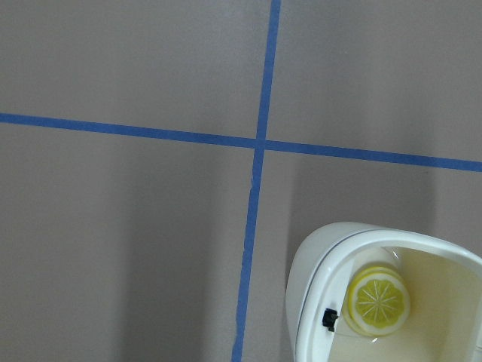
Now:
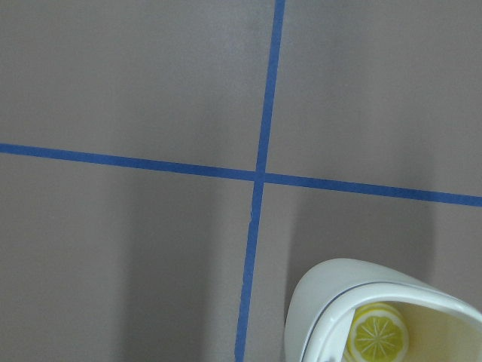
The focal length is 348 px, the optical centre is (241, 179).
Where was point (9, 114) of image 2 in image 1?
[11, 84]
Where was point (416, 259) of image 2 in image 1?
[416, 225]
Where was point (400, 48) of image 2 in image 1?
[399, 15]
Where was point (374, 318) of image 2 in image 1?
[375, 282]
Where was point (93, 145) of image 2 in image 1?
[94, 114]
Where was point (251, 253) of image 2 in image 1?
[252, 220]
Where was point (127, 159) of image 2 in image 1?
[128, 127]
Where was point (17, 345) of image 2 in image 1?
[20, 313]
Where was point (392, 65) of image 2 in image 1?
[391, 32]
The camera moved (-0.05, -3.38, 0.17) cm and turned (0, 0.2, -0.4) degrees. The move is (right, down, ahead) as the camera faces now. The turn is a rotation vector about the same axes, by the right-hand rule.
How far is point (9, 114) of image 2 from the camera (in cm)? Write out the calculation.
In image 1: (11, 84)
Lens distortion: small
Without the rotation = (11, 84) rotated by (0, -0.2, 0.4) degrees = (10, 82)
Shift in y = 82 - 114 = -32 px
Pixels from centre = 82 - 179 = -97 px
Depth = (focal length · move down - pixels from centre · move ahead) / shift = (348 · (-3.38) - (-97) · 0.17) / (-32) = (-1176.24 - (-16.49)) / (-32) = -1159.75 / (-32) = 36.2 cm
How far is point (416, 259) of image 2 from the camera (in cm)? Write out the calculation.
In image 1: (416, 225)
Lens distortion: small
Without the rotation = (416, 225) rotated by (0, -0.2, 0.4) degrees = (414, 226)
Shift in y = 226 - 259 = -33 px
Pixels from centre = 226 - 179 = 47 px
Depth = (focal length · move down - pixels from centre · move ahead) / shift = (348 · (-3.38) - 47 · 0.17) / (-33) = (-1176.24 - 7.99) / (-33) = -1184.23 / (-33) = 35.9 cm
